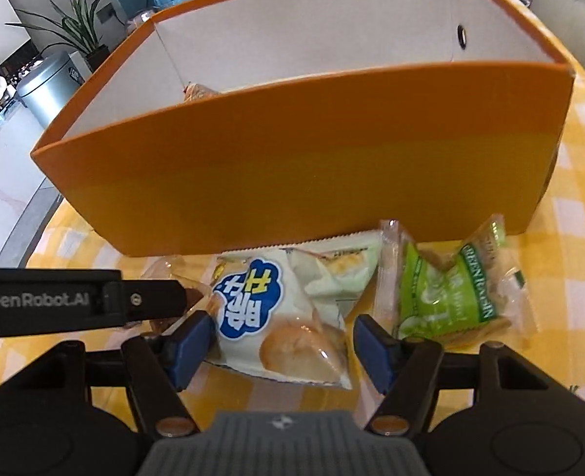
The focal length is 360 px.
Prompt: Relative to the camera, is pixel x=30, y=232 farther off than the green snack packet near x=454, y=296?
Response: Yes.

Prompt: Distance from camera to pixel x=236, y=388: does it exceed 10 in?
Response: No.

Prompt: How much more depth does pixel x=36, y=263 have than pixel x=374, y=199, in inches?
Response: 4.6

Prompt: What's the z-distance of pixel x=377, y=134 from the camera, in inches?
Response: 5.6

Prompt: What depth does the camera see pixel x=542, y=79 at, in inches?
Response: 4.2

Prompt: Taking depth into account, what's the distance between the green snack packet near x=454, y=296 and pixel x=30, y=232, in inches?
Response: 53.2

Prompt: distance from pixel x=236, y=388 to pixel x=36, y=263, in inches?
Response: 9.8

Prompt: How much distance separates the camera from pixel x=183, y=71, in inches?
Response: 13.5

